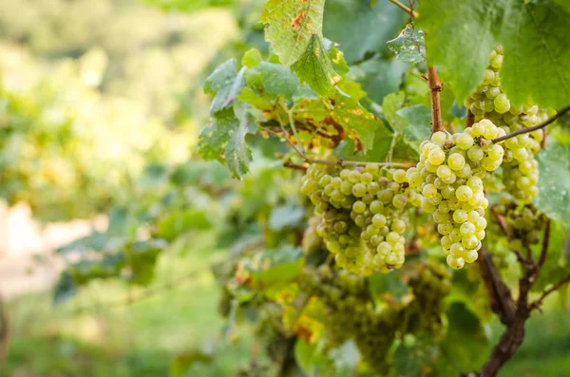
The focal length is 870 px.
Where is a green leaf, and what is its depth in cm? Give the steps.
Pixel: (229, 139)
Edges: (232, 174), (237, 103)
Span in the image = √((237 − 232)² + (174 − 103)²) = 71 px
Physical span ≈ 8.3 cm
Distance from the camera = focal length × physical span / span in the image = 870 × 8.3 / 71 = 101.7 cm
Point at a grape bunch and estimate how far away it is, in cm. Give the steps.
Pixel: (510, 122)
Edges: (491, 52), (533, 197)
Span in the image = √((533 − 491)² + (197 − 52)²) = 151 px
Physical span ≈ 15.5 cm
Distance from the camera = focal length × physical span / span in the image = 870 × 15.5 / 151 = 89.3 cm
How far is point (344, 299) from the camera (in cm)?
126.8
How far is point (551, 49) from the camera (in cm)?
78.4
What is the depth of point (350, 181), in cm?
95.2
